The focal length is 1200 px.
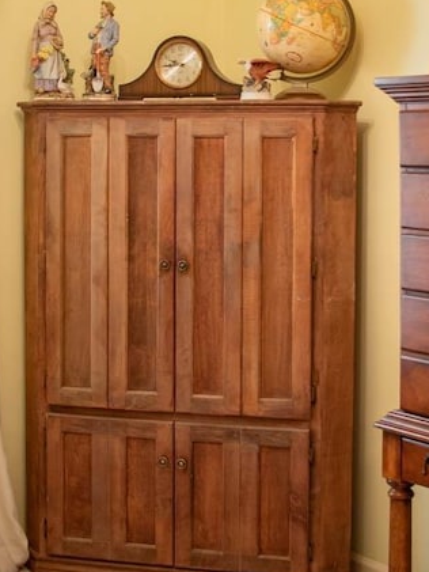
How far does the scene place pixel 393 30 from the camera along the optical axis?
4.06 meters

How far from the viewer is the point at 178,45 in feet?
13.9

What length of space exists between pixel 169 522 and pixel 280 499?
0.39 meters

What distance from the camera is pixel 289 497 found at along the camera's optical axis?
4098 millimetres

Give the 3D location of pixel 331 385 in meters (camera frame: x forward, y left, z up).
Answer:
(4.08, -0.39, -0.33)

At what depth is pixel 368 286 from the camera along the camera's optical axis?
4.24m

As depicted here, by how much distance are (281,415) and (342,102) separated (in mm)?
1064

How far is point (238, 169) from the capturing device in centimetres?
402

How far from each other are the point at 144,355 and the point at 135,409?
190 mm

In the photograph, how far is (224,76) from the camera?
4562 mm

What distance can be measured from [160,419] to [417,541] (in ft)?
3.13

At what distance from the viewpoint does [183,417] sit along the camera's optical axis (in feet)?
13.6

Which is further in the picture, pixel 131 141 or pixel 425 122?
pixel 131 141

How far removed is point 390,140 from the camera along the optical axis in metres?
4.11

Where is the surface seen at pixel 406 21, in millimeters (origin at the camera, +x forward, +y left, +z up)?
(3999, -649, 892)

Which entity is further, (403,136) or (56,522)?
(56,522)

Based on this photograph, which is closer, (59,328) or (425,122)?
(425,122)

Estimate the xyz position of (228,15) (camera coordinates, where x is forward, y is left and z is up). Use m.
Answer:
(4.75, -0.06, 1.08)

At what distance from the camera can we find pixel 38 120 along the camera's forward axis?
4.18m

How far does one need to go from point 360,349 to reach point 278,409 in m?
0.42

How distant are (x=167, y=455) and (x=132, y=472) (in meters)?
0.15
